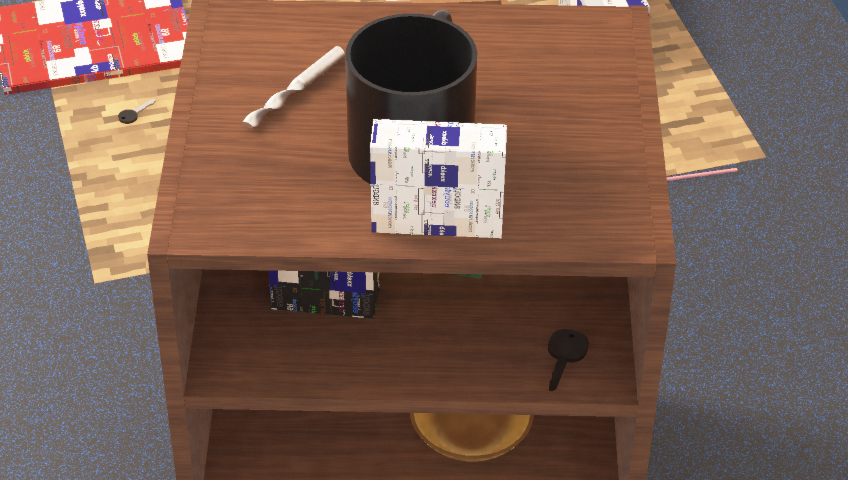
distance from camera to the mug (metres)? Round it. Number only.
1.3

